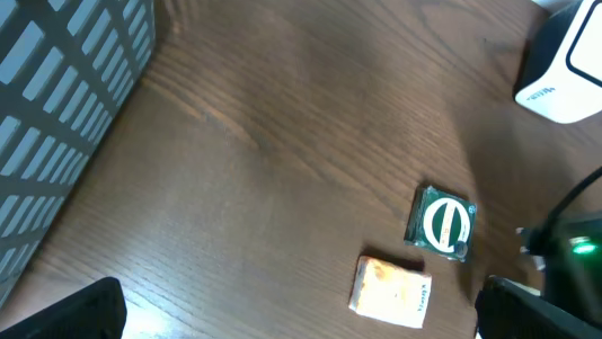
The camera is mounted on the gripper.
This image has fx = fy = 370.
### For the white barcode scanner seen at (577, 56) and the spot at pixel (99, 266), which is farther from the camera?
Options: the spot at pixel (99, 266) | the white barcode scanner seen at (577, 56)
the white barcode scanner seen at (577, 56)

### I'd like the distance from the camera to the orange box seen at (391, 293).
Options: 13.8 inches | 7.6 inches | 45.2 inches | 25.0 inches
13.8 inches

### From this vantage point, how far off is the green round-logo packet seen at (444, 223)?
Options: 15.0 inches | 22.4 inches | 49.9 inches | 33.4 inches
15.0 inches

